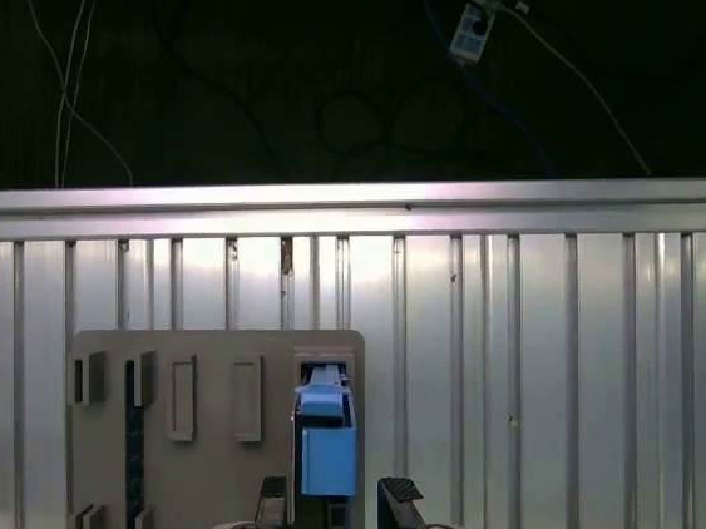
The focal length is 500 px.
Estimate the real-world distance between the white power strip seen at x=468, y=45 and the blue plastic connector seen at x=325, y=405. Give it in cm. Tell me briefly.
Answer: Around 123.3 centimetres, point to point.
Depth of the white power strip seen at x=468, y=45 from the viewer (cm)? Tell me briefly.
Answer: Roughly 116.1 centimetres from the viewpoint.
